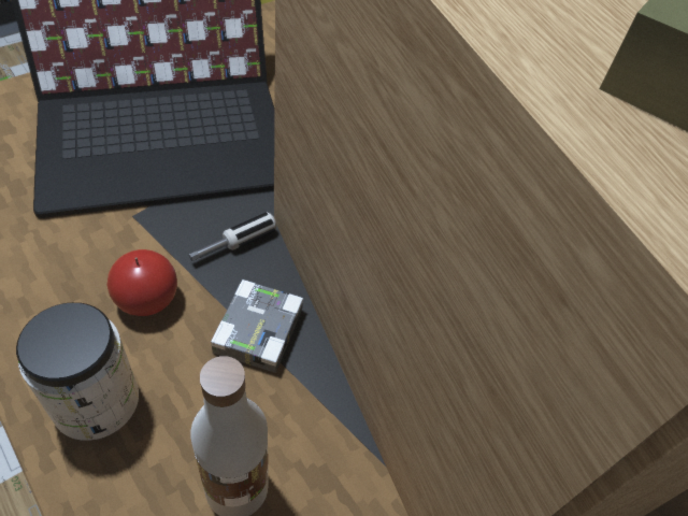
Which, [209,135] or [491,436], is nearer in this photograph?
[491,436]

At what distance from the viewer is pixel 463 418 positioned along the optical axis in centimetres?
42.7

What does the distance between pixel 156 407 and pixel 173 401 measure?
0.059ft

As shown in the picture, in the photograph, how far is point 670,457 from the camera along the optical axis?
272 millimetres

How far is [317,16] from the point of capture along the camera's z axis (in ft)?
1.60

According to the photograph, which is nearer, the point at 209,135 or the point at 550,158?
the point at 550,158

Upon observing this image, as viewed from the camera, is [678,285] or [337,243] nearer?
[678,285]

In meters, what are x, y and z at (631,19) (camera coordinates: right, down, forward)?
(0.156, -0.129, 0.338)

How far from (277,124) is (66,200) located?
12.11 inches

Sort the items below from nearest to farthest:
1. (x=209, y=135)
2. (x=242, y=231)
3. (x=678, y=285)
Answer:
1. (x=678, y=285)
2. (x=242, y=231)
3. (x=209, y=135)

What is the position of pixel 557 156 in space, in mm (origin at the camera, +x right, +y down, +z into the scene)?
(92, -44, 269)

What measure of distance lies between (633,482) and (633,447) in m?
0.03

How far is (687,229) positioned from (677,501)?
1.679 ft

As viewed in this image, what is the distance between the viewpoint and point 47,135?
0.85 m

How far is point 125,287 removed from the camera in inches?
26.01

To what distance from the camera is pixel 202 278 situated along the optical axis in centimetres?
74.8

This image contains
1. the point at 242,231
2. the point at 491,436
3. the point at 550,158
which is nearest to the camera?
the point at 550,158

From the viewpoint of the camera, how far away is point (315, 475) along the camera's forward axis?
0.62 m

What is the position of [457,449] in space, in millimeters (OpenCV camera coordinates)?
(82, 138, 450)

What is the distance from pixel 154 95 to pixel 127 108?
0.05 metres

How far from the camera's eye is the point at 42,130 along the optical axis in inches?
33.86

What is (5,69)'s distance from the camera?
211.4 centimetres

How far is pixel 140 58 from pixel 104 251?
0.32 m
